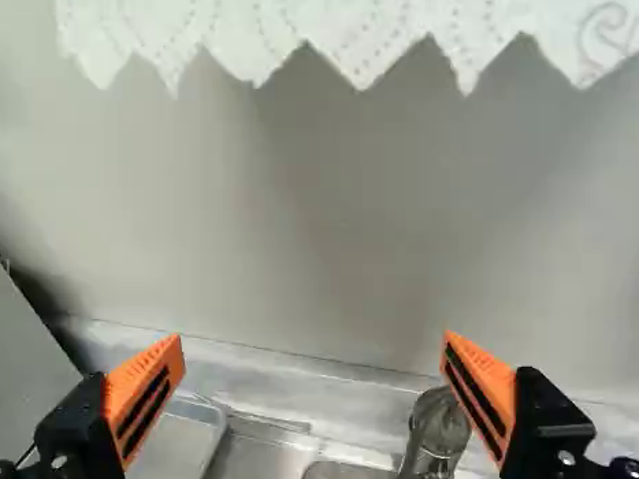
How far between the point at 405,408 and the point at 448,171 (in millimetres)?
291

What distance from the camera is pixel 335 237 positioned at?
0.324 metres

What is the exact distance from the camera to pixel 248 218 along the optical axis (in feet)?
1.099

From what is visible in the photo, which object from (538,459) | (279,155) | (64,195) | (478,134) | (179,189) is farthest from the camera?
(64,195)

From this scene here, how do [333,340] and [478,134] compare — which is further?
[333,340]

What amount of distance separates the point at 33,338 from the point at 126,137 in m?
0.290

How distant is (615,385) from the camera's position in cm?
34.4

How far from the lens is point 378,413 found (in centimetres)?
40.9

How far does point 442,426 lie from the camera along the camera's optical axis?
9.96 inches

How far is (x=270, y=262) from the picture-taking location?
0.358m

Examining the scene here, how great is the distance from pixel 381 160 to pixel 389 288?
5.26 inches

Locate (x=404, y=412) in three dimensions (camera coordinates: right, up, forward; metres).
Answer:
(0.106, -0.218, 0.397)

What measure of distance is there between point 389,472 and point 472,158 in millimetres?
365

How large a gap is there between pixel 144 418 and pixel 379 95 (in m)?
0.250

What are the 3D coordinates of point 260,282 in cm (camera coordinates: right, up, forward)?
(-6.9, -5.1, 37.7)

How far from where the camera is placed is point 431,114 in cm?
25.3

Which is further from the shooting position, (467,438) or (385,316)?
(385,316)

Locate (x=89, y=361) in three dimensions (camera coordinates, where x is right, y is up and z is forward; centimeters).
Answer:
(-36.7, -19.6, 49.5)

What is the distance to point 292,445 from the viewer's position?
1.361 feet

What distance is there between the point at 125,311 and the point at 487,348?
0.484m

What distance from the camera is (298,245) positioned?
339 millimetres

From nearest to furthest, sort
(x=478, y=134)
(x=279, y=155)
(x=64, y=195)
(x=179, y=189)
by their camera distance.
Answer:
(x=478, y=134) → (x=279, y=155) → (x=179, y=189) → (x=64, y=195)

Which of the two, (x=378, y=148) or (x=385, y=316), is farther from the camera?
(x=385, y=316)
